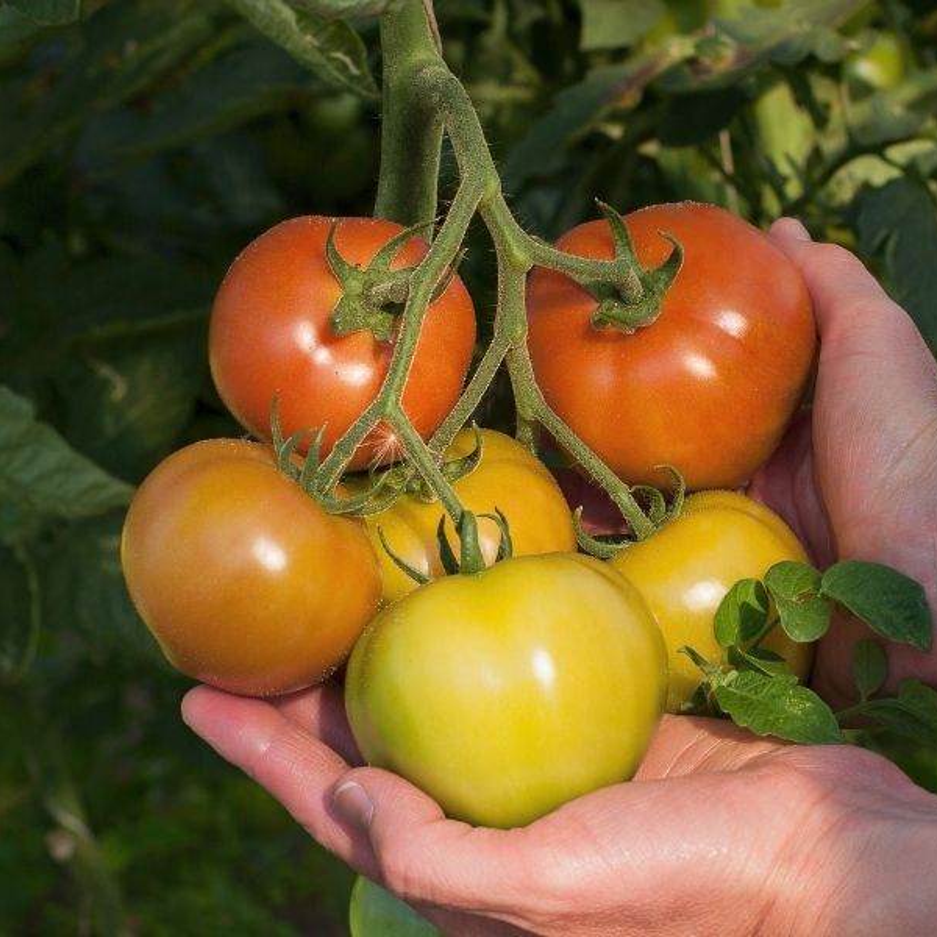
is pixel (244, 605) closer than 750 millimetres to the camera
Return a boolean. true
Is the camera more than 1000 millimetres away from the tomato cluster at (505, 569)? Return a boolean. false
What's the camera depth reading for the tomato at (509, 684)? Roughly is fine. The tomato at (509, 684) sits about 574 millimetres away.
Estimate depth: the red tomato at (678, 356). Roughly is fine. It's about 637 millimetres away.
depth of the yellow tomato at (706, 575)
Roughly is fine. Looks like 632 millimetres.
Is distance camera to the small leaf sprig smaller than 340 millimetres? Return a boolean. false
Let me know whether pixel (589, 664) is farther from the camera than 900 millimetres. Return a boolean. false
